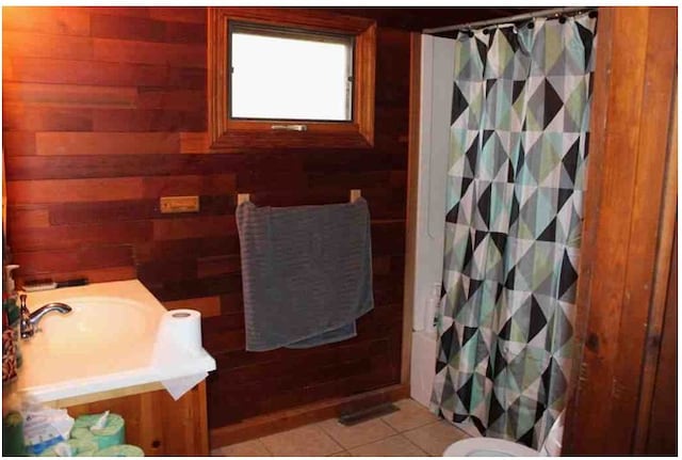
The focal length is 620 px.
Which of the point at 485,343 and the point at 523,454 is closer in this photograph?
the point at 523,454

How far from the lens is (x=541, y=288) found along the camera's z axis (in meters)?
2.59

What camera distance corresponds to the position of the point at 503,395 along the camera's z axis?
110 inches

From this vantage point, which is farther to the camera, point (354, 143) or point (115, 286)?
point (354, 143)

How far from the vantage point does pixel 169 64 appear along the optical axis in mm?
2416

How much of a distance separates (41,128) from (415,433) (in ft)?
6.77

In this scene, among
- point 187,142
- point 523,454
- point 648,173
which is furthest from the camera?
point 187,142

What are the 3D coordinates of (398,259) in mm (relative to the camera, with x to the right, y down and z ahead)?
(286, 150, 3119)

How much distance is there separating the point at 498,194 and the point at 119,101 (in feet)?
5.30

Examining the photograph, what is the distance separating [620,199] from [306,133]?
2.06 meters

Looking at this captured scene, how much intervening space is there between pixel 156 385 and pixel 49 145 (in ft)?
3.69

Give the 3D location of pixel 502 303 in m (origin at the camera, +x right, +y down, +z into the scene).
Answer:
(0.72, 0.33, 2.77)

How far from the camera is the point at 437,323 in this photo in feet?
10.2

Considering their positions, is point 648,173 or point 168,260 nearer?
point 648,173

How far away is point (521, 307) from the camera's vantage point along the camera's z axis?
2666mm

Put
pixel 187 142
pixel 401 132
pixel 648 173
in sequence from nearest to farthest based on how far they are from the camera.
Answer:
pixel 648 173
pixel 187 142
pixel 401 132

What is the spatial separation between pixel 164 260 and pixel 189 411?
0.99 metres

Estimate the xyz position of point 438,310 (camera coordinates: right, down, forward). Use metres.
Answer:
(0.49, 0.41, 3.15)

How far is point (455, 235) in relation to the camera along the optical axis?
9.72 ft

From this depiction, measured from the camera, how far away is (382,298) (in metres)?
3.12

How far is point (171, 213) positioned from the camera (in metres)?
2.52

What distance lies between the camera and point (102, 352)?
5.65 feet

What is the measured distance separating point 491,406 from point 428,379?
398mm
